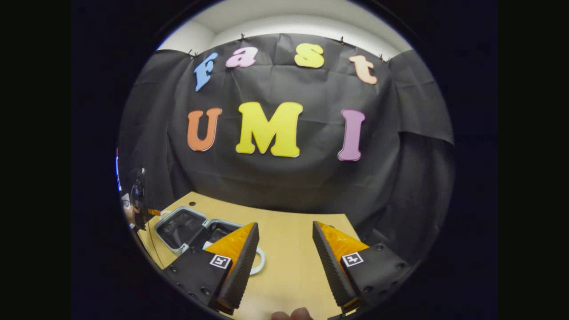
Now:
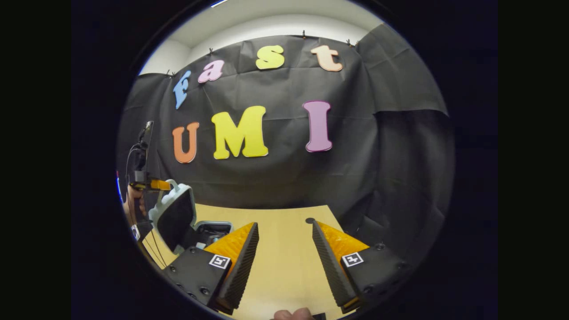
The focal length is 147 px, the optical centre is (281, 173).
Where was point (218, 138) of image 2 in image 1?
[244, 129]
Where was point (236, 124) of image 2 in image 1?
[268, 118]
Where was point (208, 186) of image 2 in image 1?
[222, 179]
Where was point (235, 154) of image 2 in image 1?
[262, 151]
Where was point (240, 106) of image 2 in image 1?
[273, 100]
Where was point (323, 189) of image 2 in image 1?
[344, 198]
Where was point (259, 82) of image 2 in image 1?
[297, 78]
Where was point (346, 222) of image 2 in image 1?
[359, 232]
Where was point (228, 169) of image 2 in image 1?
[250, 164]
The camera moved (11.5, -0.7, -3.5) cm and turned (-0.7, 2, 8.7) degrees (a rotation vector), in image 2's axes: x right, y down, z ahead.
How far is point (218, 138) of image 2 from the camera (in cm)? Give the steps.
Match in image 1: (244, 129)
Lens distortion: too large to triangulate
Depth ≈ 86.7 cm
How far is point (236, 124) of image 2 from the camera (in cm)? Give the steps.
Match in image 1: (268, 118)
Lens distortion: too large to triangulate
Depth ≈ 84.5 cm
